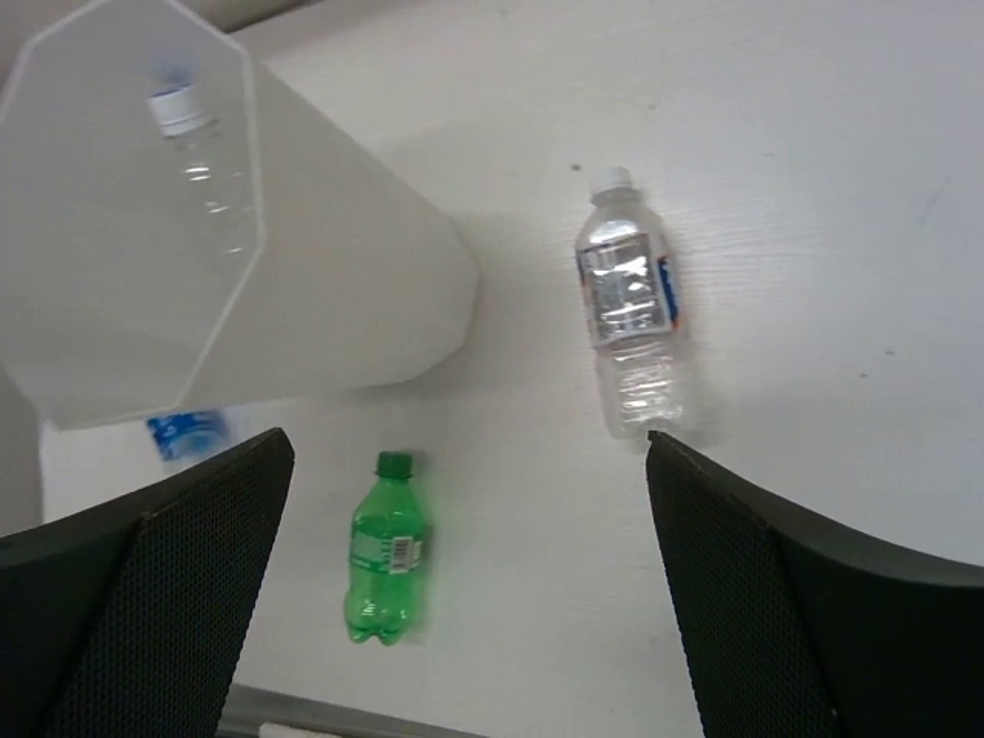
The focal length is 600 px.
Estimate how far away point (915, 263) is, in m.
0.403
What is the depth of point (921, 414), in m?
0.399
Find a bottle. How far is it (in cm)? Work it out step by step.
Position in the image: (385, 595)
Edge pixels: (379, 639), (396, 452)
Apparent size = sqrt((396 - 379)^2 + (639 - 452)^2) = 188 px
True size ≈ 15.9 cm
Distance from the camera = focal length * true size / apparent size = 600 * 15.9 / 188 = 50.7 cm
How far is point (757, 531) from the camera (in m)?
0.089
